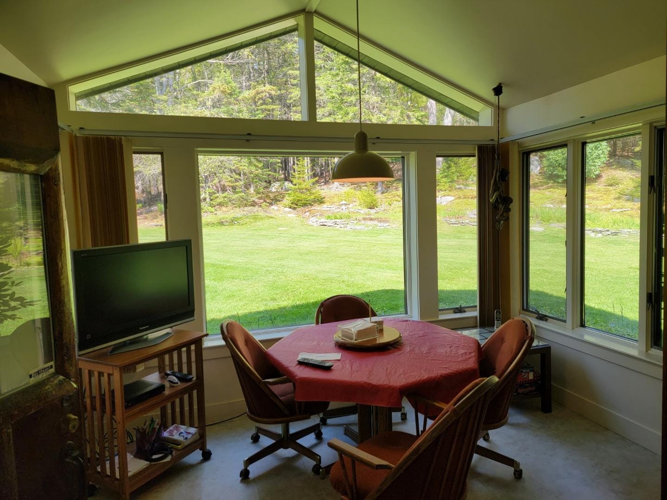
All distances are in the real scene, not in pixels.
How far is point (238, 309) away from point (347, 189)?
1543 millimetres

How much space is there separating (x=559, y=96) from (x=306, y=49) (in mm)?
2158

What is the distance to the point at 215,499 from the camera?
2.49 metres

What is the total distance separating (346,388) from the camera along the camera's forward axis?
220 centimetres

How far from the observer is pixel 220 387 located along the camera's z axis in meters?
3.52

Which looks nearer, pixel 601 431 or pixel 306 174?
pixel 601 431

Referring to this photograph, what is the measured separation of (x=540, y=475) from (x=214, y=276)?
286 centimetres

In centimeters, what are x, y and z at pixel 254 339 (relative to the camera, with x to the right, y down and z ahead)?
(-54, 62, 292)

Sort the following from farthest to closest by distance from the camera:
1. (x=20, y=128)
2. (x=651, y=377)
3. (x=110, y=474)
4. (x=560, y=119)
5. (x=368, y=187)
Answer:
(x=368, y=187) > (x=560, y=119) > (x=651, y=377) > (x=110, y=474) > (x=20, y=128)

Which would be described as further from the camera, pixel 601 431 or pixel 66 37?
pixel 601 431

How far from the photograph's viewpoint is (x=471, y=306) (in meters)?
4.34

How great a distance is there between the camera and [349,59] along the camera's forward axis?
12.7 ft

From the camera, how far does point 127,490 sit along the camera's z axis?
7.73 feet

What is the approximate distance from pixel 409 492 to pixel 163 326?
6.38 ft

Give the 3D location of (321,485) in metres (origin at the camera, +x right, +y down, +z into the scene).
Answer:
(-0.08, 1.46, 2.60)

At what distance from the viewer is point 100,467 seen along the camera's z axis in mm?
2447

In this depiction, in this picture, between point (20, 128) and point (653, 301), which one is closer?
point (20, 128)

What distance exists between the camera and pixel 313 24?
366 centimetres

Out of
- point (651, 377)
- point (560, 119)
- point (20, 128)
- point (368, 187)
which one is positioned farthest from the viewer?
point (368, 187)

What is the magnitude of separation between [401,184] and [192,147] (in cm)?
200

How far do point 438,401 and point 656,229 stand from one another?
208 centimetres

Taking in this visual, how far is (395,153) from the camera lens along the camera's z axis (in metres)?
4.06

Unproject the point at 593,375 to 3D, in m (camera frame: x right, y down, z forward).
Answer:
(2.04, 0.98, 3.30)
